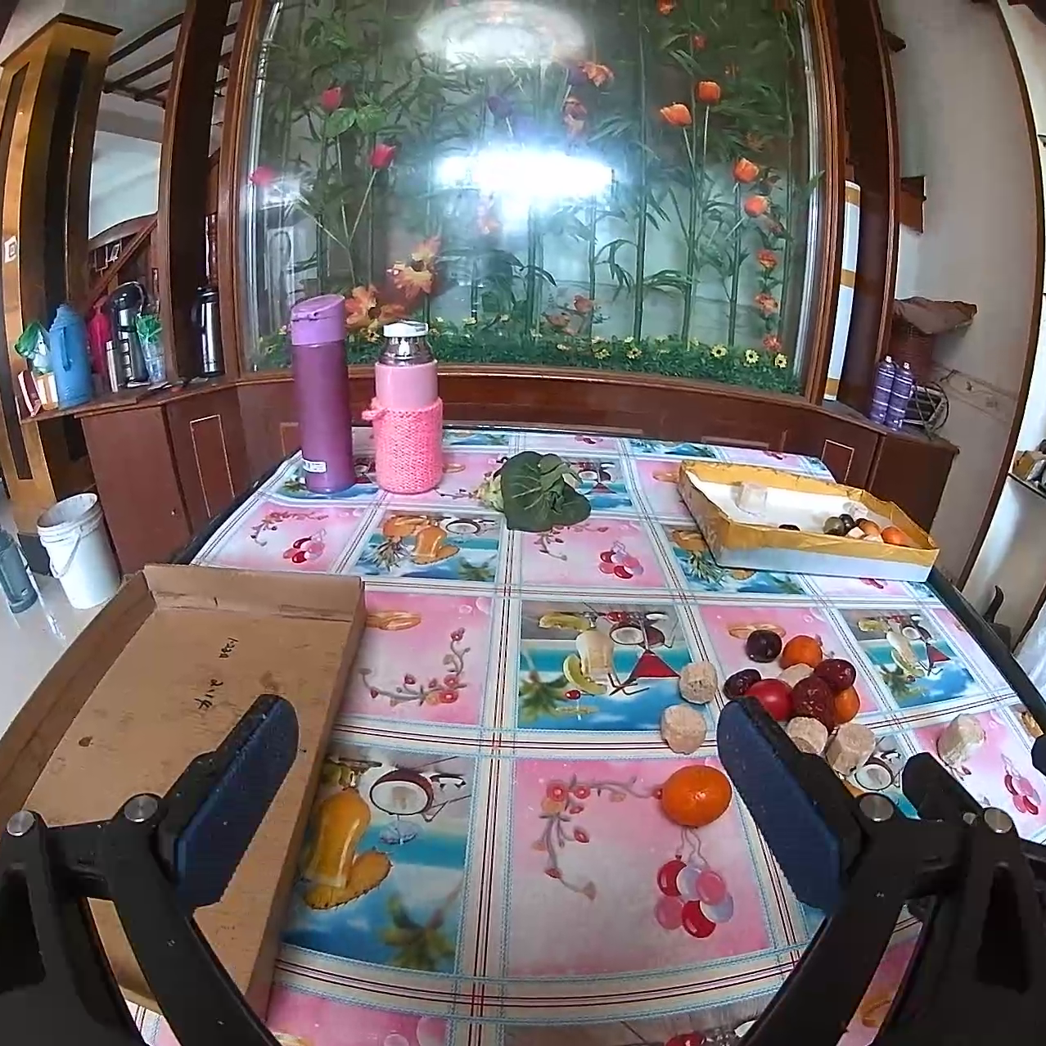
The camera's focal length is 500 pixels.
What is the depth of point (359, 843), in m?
0.212
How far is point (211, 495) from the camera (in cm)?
142.9
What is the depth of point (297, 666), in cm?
31.3
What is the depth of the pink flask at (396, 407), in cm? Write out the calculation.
Actual size: about 7.9 cm
Endpoints: (369, 407), (442, 407)
Size in the image = 442 - 369 = 73 px
Depth = focal length * actual size / size in the image = 500 * 7.9 / 73 = 54.1 cm
